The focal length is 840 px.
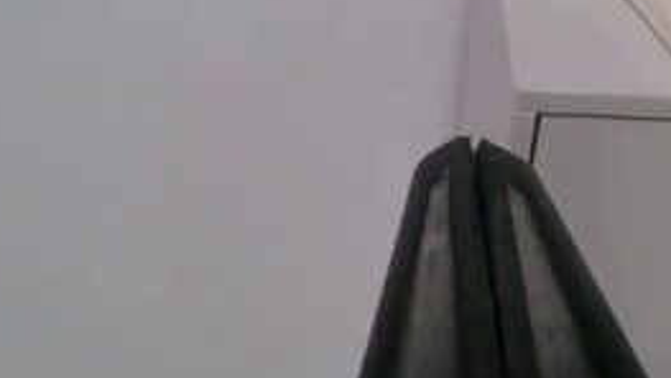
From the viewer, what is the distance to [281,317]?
2.356ft

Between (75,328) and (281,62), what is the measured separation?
0.331 metres

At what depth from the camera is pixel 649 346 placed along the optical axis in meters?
0.358

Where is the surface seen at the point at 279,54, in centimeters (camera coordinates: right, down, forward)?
(-3.7, -9.0, 57.1)

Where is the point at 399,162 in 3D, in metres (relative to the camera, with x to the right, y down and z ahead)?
(0.048, -0.019, 0.609)

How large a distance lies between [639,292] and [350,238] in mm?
342

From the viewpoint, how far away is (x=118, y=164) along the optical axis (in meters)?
0.634

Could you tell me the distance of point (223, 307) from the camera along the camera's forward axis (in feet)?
2.352

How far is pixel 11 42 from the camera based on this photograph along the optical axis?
0.579 meters

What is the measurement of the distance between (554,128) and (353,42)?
0.948 feet

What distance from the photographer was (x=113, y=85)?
0.594 meters

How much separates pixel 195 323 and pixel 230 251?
3.65 inches

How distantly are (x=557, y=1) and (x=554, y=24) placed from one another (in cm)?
2.2

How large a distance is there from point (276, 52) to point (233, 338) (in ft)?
0.935

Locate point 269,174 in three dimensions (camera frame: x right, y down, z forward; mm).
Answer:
(-48, -10, 629)

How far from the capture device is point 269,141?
2.010 feet

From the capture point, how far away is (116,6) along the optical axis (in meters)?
0.558

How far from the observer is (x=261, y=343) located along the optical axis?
2.432ft
